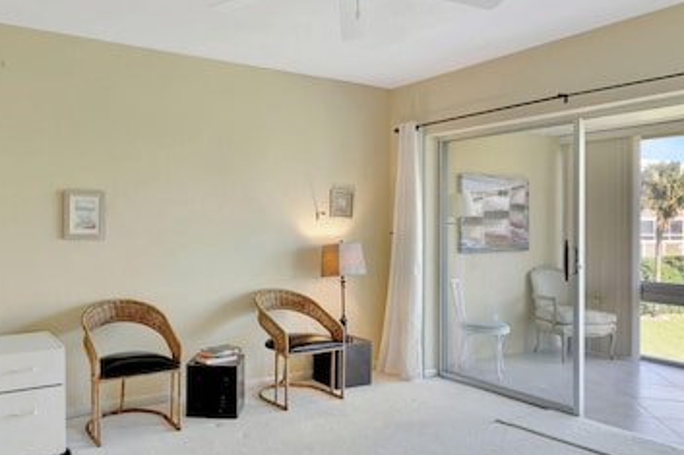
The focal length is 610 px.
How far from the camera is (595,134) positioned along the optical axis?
6.44 m

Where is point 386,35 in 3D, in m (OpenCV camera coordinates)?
(0.30, -1.35, 4.29)

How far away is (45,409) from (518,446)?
113 inches

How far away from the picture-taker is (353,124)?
575 cm

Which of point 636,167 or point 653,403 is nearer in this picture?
point 653,403

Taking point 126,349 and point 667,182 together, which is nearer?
point 126,349

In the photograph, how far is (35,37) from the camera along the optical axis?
13.0 ft

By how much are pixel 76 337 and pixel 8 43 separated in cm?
208

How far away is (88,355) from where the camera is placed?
13.0 feet

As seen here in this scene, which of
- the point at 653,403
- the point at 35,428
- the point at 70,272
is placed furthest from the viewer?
the point at 653,403

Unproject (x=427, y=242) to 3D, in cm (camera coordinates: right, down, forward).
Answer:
(76, 13, 569)

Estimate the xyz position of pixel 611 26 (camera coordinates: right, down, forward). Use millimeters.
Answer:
(1779, -1353, 4236)

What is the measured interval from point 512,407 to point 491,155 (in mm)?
2042

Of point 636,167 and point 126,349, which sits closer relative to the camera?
point 126,349

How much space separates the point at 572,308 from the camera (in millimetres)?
4737

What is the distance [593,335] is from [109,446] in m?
4.54

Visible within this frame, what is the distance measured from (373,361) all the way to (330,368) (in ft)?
2.49

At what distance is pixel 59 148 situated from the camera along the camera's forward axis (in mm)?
4093

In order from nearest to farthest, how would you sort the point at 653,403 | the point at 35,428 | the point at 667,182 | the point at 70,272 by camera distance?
the point at 35,428
the point at 70,272
the point at 653,403
the point at 667,182

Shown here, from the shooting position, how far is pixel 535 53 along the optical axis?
186 inches

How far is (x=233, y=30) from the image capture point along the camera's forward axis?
4.07 m

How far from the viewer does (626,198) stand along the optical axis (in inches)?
251

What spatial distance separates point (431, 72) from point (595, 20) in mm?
1576
